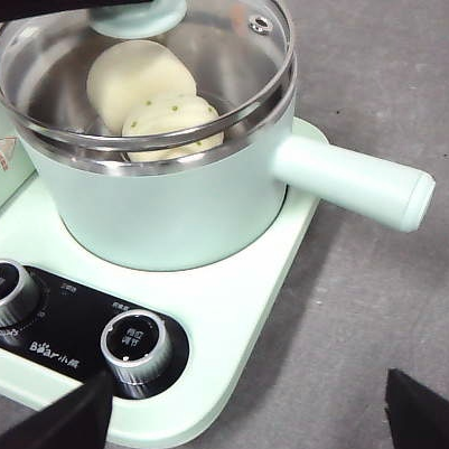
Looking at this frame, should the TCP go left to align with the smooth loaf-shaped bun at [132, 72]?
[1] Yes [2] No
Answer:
1
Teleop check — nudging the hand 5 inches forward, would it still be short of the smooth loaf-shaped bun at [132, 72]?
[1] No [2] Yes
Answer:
2
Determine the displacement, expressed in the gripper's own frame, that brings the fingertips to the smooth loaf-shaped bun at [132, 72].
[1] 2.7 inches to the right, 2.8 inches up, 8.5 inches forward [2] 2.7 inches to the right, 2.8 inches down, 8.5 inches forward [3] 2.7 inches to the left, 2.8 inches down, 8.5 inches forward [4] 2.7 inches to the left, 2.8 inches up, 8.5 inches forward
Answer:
4
